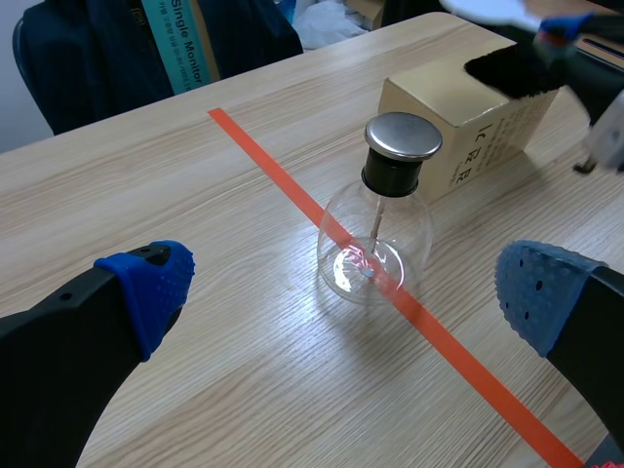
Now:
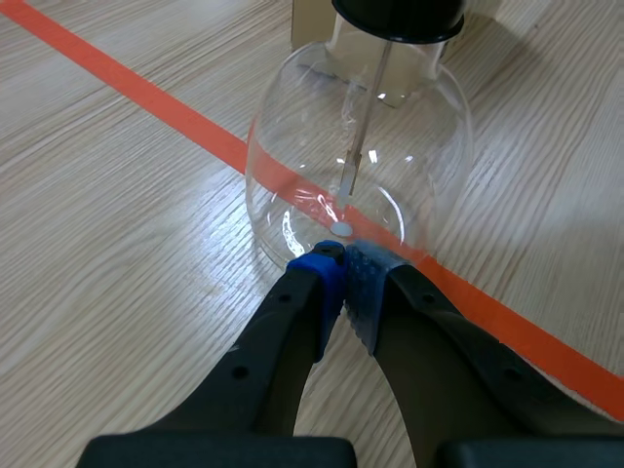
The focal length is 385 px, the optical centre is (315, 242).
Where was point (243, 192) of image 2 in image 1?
[317, 241]
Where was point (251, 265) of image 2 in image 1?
[313, 280]
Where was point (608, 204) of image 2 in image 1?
hidden
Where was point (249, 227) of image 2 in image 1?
[316, 261]
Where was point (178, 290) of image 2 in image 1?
[273, 284]
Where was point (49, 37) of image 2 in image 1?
[233, 134]
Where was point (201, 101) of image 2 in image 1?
[307, 184]
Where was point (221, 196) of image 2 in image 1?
[306, 240]
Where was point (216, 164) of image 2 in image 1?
[308, 222]
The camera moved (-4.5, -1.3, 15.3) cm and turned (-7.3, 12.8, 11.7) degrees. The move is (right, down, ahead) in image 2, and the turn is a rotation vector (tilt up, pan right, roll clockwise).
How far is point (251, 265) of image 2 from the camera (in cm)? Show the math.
Match in image 1: (313, 280)
Lens distortion: small
With the camera's turn undone = (313, 280) rotated by (7.3, -12.8, -11.7) degrees = (229, 240)
Shift in y = 240 − 265 = -25 px
Pixels from centre = 240 − 242 = -2 px
Depth = (focal length × move down − pixels from centre × move ahead) ÷ shift = (385 × (-1.3) − (-2) × 15.3) ÷ (-25) = (-500.5 − (-30.6)) ÷ (-25) = -469.9 ÷ (-25) = 18.8 cm
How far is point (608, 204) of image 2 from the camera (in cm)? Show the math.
Match in image 1: hidden, so can't triangulate
Estimated depth ≈ 23.5 cm
